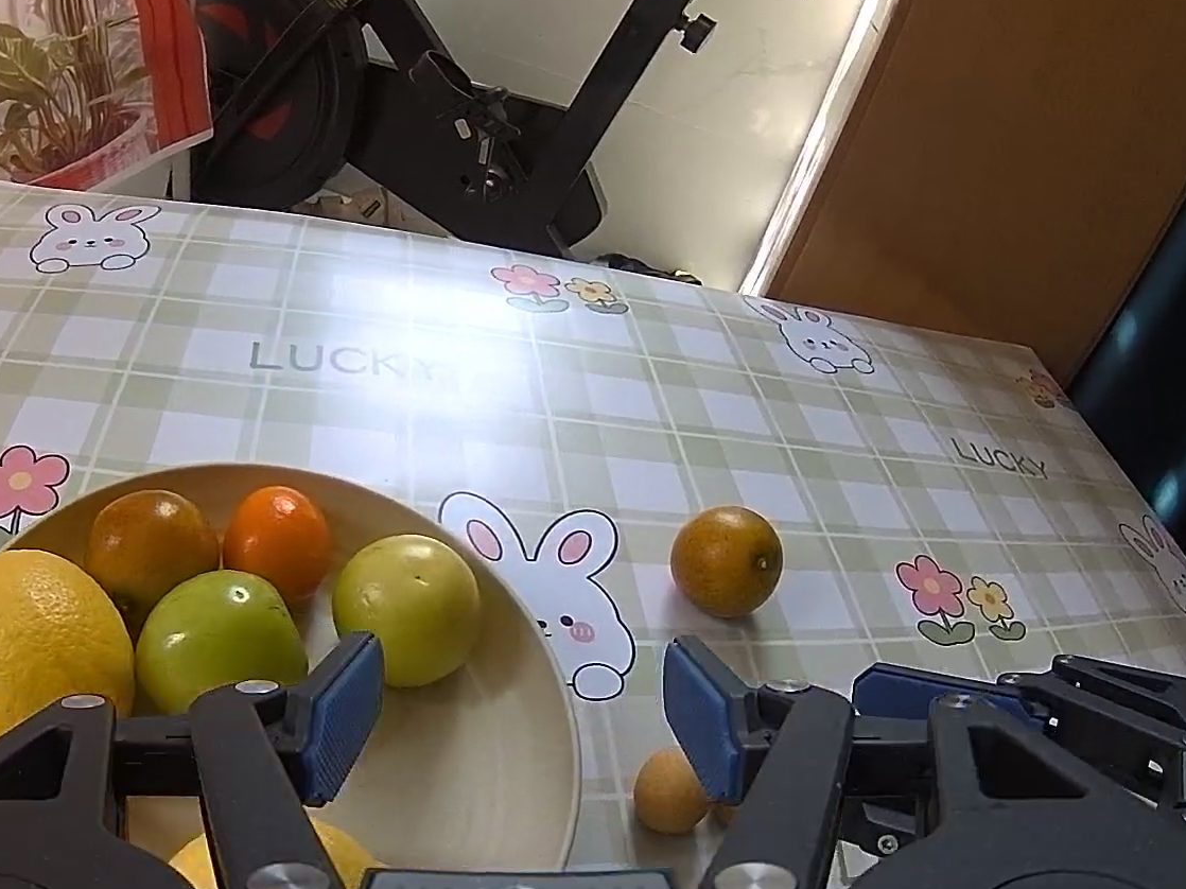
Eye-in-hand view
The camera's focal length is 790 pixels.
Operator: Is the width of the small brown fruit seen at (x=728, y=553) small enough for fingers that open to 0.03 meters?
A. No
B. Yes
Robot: A
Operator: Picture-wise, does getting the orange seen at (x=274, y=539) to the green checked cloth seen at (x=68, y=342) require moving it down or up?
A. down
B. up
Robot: B
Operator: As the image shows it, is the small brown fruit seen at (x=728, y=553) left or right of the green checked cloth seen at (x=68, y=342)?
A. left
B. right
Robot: B
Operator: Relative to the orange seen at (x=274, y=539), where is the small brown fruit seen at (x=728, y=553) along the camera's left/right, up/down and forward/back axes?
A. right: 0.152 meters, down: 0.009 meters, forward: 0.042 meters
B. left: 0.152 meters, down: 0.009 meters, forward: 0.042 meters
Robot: A
